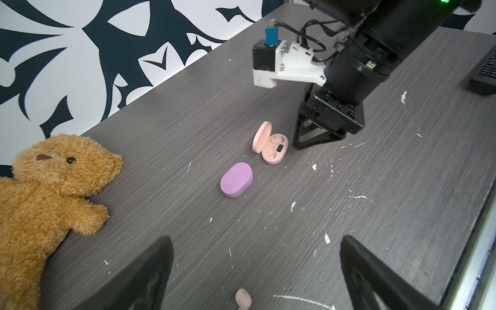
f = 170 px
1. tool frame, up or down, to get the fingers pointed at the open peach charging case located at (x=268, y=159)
down
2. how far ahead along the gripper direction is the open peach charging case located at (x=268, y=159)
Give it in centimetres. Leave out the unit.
20.5
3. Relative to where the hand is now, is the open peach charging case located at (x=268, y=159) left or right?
right
